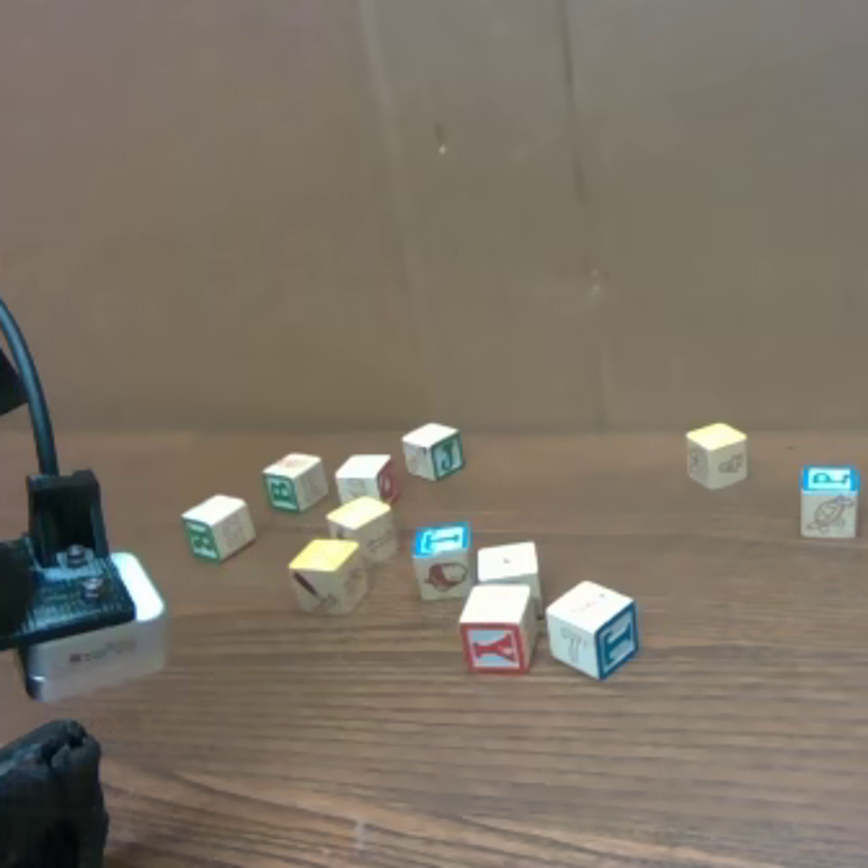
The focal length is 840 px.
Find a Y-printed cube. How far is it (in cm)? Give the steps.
Position in the image: (592, 610)
Opposite edges: (592, 582), (592, 675)
Size in the image = 675 - 582 = 93 px
True size ≈ 4.3 cm
Distance = focal length * true size / size in the image = 840 * 4.3 / 93 = 38.8 cm
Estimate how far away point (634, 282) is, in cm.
59.9
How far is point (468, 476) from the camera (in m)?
0.606
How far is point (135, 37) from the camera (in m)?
0.641
